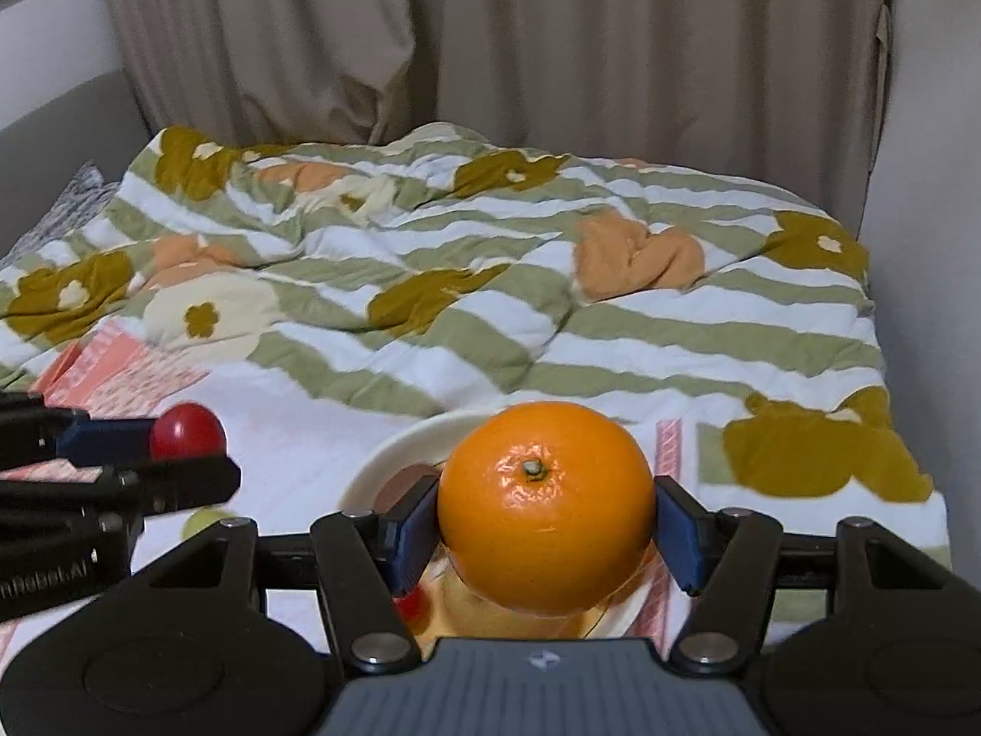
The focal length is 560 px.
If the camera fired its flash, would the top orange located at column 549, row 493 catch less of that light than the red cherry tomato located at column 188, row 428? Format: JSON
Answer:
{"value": "no"}
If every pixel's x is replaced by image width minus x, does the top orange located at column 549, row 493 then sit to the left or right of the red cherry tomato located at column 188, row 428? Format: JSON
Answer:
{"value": "left"}
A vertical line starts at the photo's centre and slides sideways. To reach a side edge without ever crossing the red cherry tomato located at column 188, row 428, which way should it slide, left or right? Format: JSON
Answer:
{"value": "right"}
